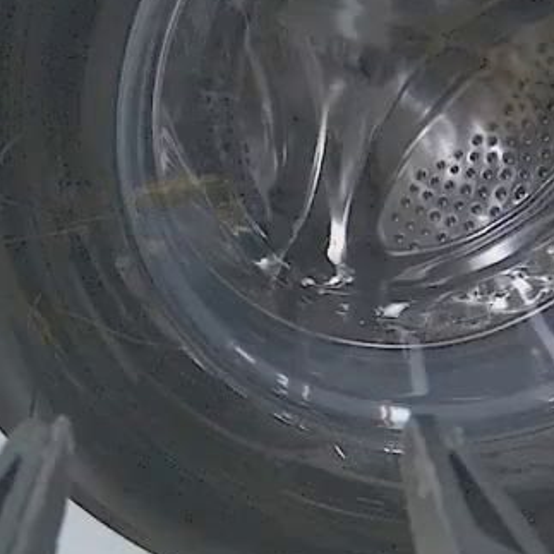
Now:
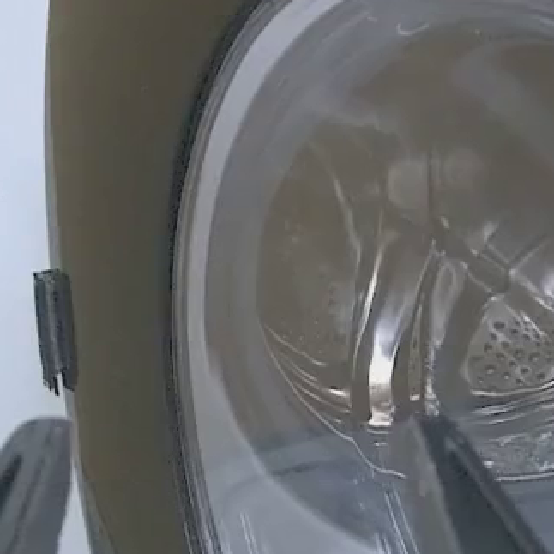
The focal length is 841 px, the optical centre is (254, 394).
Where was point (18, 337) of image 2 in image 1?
out of view
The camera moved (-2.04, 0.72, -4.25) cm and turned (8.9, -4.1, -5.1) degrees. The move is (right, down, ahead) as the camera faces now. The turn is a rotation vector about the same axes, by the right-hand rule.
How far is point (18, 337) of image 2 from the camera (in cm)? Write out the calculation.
Match in image 1: out of view, so can't triangulate
Depth by eye ≈ 45.1 cm
